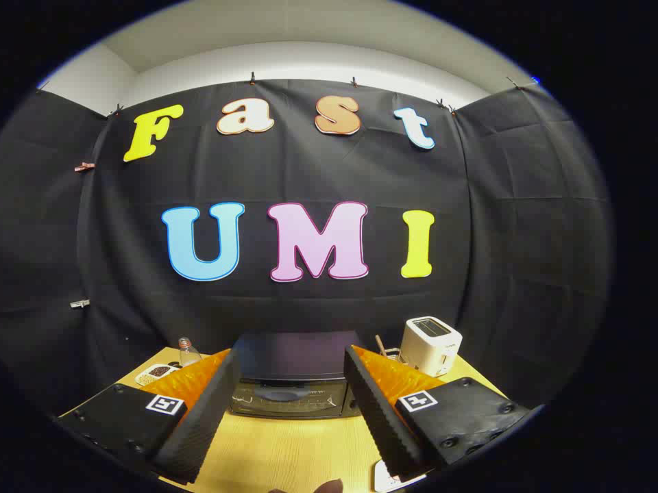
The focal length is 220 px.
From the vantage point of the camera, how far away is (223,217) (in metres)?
0.80

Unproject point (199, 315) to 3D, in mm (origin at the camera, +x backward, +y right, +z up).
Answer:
(-728, -495, -308)

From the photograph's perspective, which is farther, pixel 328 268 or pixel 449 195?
pixel 449 195

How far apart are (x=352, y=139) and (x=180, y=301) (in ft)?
3.79

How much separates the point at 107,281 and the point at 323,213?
103.6 centimetres

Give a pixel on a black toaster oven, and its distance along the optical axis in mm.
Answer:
(293, 375), 365 mm

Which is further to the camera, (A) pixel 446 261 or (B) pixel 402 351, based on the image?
(A) pixel 446 261

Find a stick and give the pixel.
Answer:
[383, 350]

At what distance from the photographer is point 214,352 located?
72.2 cm

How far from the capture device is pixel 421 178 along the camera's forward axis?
105.7 cm

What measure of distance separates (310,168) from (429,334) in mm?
856

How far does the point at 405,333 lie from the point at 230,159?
41.12 inches

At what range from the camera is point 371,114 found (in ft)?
3.52

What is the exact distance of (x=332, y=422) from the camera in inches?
14.92

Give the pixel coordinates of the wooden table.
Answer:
(288,445)

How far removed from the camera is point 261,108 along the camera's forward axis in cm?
89.6

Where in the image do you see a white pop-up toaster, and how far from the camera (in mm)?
(430, 344), 540 mm

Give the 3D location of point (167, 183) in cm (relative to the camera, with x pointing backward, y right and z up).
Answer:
(-75.4, -68.1, 33.1)

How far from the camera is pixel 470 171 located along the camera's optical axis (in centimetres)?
117.3

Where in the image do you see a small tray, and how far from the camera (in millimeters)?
(155, 373), 466 millimeters

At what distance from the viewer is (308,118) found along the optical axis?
0.97m

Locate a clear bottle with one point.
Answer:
(187, 352)
